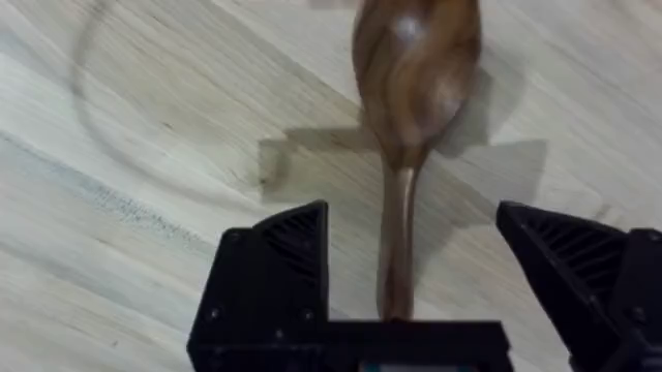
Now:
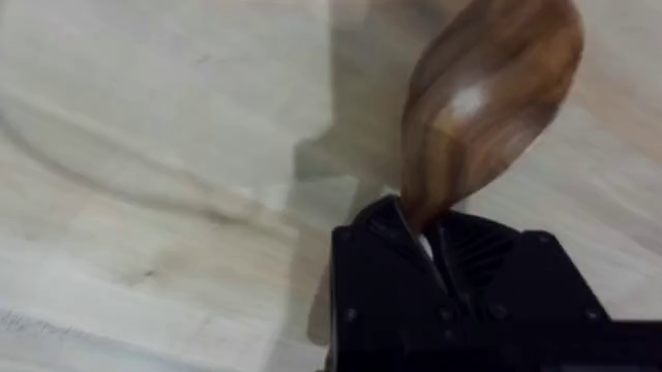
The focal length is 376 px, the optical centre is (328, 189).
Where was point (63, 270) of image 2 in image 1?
[188, 165]
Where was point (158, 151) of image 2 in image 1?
[301, 55]
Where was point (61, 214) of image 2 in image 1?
[200, 107]
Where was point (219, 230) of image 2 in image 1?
[337, 146]
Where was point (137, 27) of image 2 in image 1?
out of view
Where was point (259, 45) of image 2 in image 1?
out of view
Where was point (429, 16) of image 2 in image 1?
out of view
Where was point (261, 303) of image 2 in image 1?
[357, 229]
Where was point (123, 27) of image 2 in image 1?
out of view
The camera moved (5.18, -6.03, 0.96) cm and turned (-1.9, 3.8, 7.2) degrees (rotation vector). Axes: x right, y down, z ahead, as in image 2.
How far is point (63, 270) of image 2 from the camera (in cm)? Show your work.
Match in image 1: (188, 165)
Lens distortion: small
Corrected for the turn = (188, 165) rotated by (1.9, -3.8, -7.2) degrees = (156, 172)
Disparity in y = 172 - 270 = -98 px
Pixels from centre = 172 - 189 = -17 px
Depth = (focal length * move down - pixels from centre * move ahead) / disparity = (376 * (-6.03) - (-17) * 0.96) / (-98) = (-2267.28 - (-16.32)) / (-98) = -2250.96 / (-98) = 23.0 cm
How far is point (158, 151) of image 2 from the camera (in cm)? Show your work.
Match in image 1: (301, 55)
Lens distortion: small
Corrected for the turn = (301, 55) rotated by (1.9, -3.8, -7.2) degrees = (258, 46)
Disparity in y = 46 - 151 = -105 px
Pixels from centre = 46 - 189 = -143 px
Depth = (focal length * move down - pixels from centre * move ahead) / disparity = (376 * (-6.03) - (-143) * 0.96) / (-105) = (-2267.28 - (-137.28)) / (-105) = -2130 / (-105) = 20.3 cm
